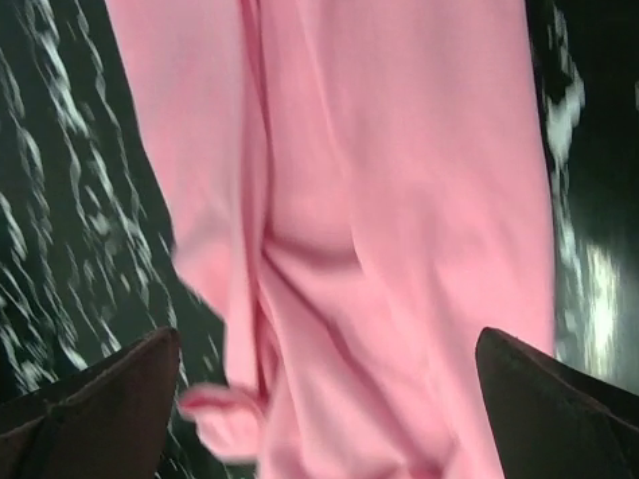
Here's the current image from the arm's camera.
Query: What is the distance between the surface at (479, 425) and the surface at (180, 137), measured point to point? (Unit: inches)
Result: 9.5 in
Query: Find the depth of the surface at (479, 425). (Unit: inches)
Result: 11.1 in
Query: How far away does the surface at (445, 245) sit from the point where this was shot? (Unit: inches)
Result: 10.7 in
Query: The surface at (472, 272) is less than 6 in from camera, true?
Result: Nope
